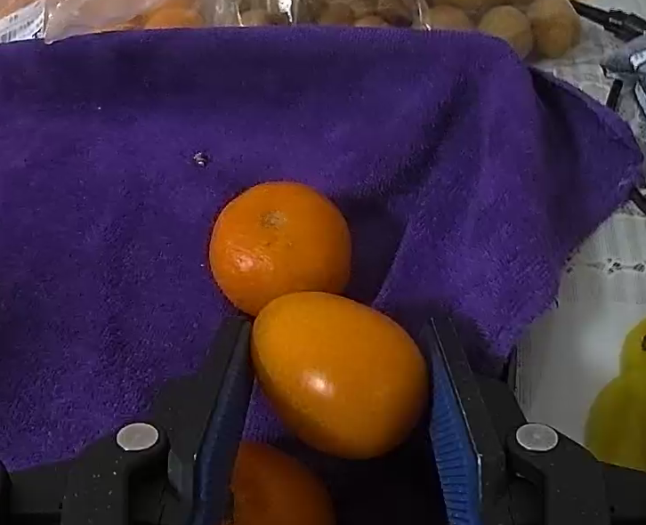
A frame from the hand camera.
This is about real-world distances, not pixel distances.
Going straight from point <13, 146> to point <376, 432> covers 21.5 cm.
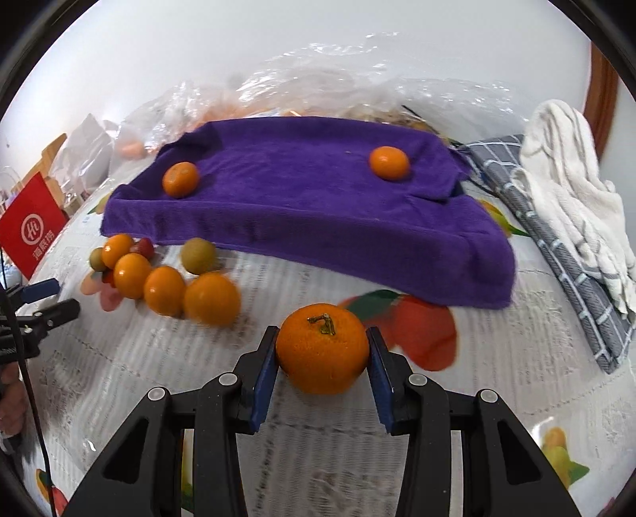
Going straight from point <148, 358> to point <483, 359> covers 21.1 cm.
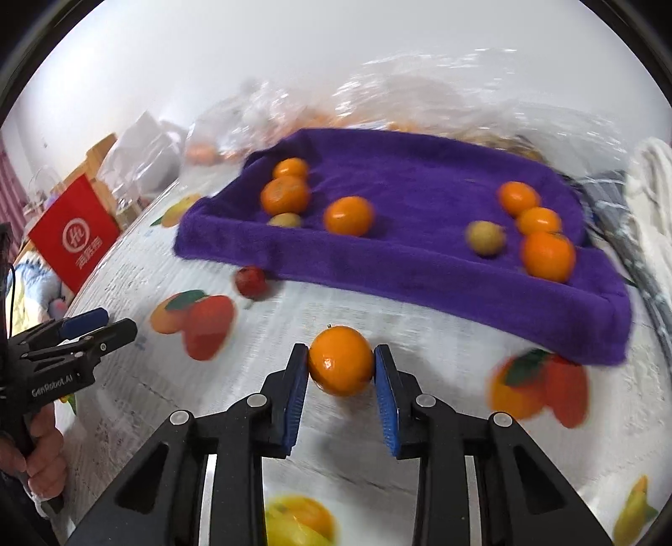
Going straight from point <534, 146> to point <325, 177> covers 28.1 cm.
